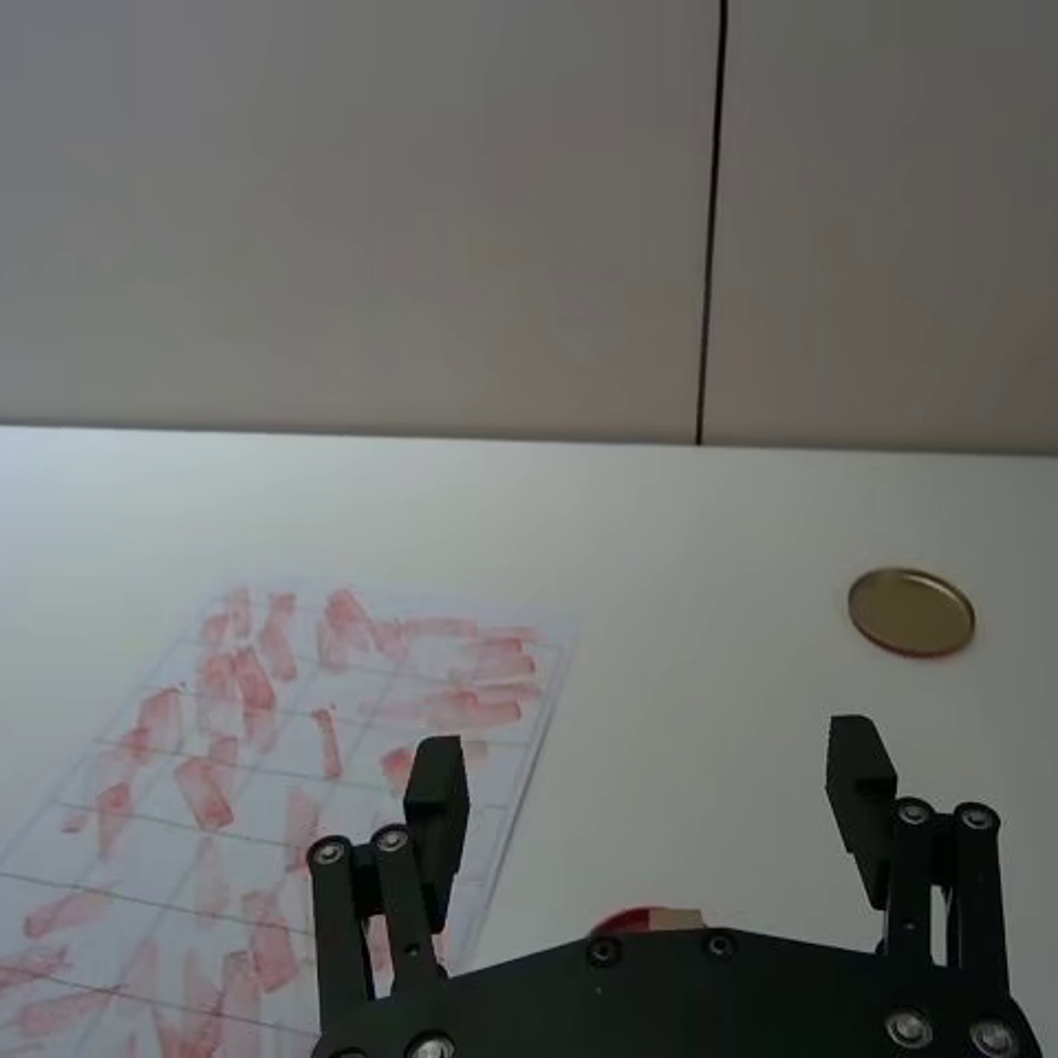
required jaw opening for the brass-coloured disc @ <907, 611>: 6.2cm.
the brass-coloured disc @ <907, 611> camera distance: 45.3cm.
